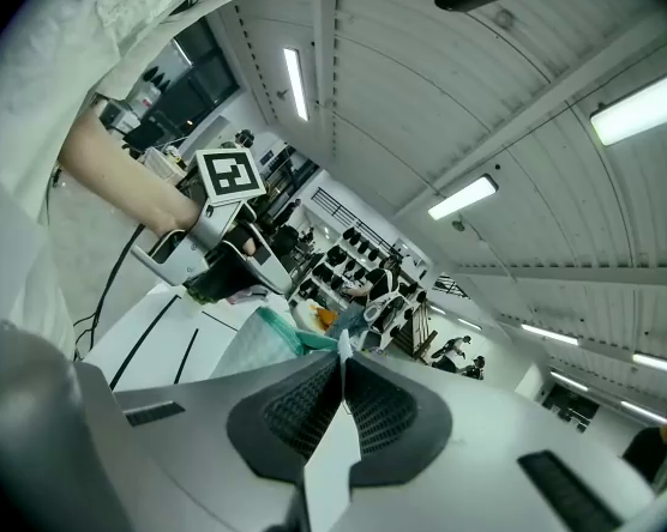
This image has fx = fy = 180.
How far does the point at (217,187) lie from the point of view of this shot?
0.16 m
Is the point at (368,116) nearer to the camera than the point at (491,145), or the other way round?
the point at (491,145)
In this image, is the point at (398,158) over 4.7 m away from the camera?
no
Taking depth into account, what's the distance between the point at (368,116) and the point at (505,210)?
2.16 m
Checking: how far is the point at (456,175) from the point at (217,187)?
2.28 m
